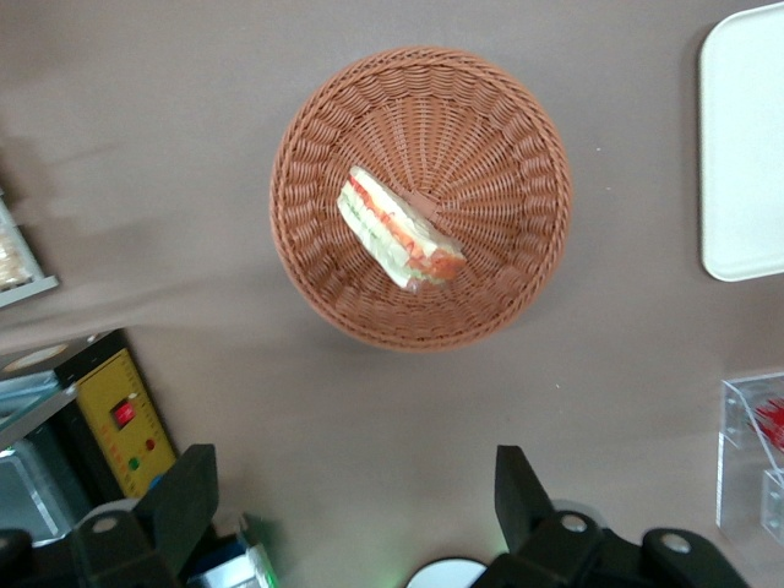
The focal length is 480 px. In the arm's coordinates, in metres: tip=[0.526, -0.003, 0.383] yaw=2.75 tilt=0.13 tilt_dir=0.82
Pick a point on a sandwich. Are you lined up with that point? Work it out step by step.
Sandwich: at (397, 230)
Where the gripper would land: (392, 276)
Error right in the picture ≈ 0.004 m
Error up in the picture ≈ 0.037 m
Picture right, in the arm's axes = (cos(yaw), sin(yaw)) = (cos(2.75), sin(2.75)) = (-0.924, 0.382)
Picture up, in the arm's axes = (-sin(yaw), cos(yaw)) = (-0.382, -0.924)
Move = error right × picture right + error up × picture up = 0.004 × (-0.924, 0.382) + 0.037 × (-0.382, -0.924) = (-0.018, -0.033) m
Goal = tip + move = (0.526, -0.003) + (-0.018, -0.033) = (0.508, -0.036) m
Distance to move = √((-0.018)² + (-0.033)²) = 0.038 m
Lined up (within 0.02 m)? 0.038 ≥ 0.02, so no
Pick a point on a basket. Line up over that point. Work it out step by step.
Basket: at (490, 147)
Where the gripper would land: (392, 276)
Error right in the picture ≈ 0.096 m
Error up in the picture ≈ 0.109 m
Picture right, in the arm's axes = (cos(yaw), sin(yaw)) = (cos(2.75), sin(2.75)) = (-0.924, 0.382)
Picture up, in the arm's axes = (-sin(yaw), cos(yaw)) = (-0.382, -0.924)
Move = error right × picture right + error up × picture up = 0.096 × (-0.924, 0.382) + 0.109 × (-0.382, -0.924) = (-0.130, -0.064) m
Goal = tip + move = (0.526, -0.003) + (-0.130, -0.064) = (0.396, -0.067) m
Distance to move = √((-0.130)² + (-0.064)²) = 0.145 m
Lined up already (within 0.02 m)? 0.145 ≥ 0.02, so no
